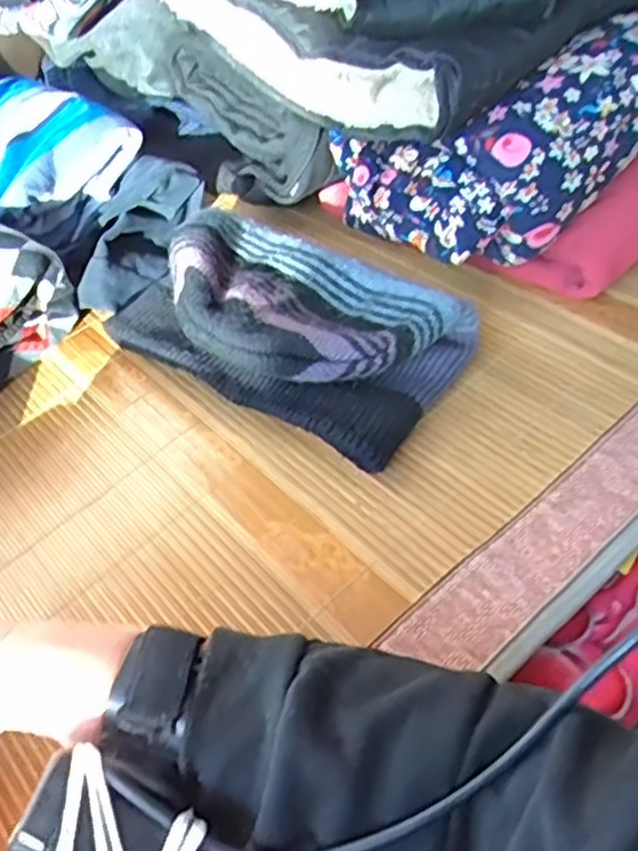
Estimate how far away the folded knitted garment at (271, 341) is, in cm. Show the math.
Endpoints: (171, 238), (453, 384)
True span ≈ 20.3 cm
Apparent span = √((453 - 171)² + (384 - 238)²) = 318 px
Focal length ≈ 740 px
Depth = focal length · true span / apparent span = 740 · 20.3 / 318 = 47.2 cm
